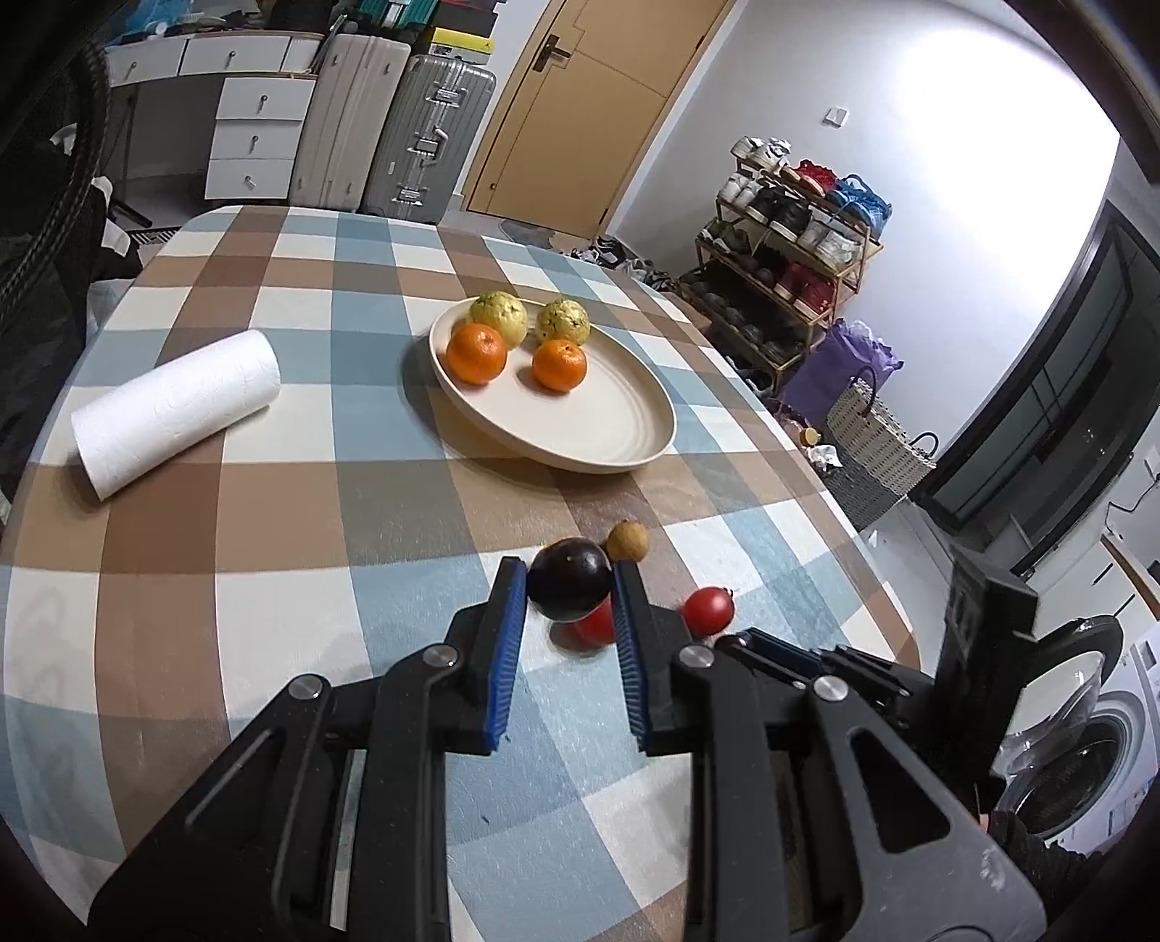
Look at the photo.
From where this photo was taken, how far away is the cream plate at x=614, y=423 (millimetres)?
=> about 351 mm
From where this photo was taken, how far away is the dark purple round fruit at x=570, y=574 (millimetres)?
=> about 120 mm
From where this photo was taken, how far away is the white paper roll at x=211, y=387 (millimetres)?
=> about 164 mm
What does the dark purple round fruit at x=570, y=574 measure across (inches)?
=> about 1.0 in
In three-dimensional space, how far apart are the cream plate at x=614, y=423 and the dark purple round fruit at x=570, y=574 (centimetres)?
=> about 24.1 cm
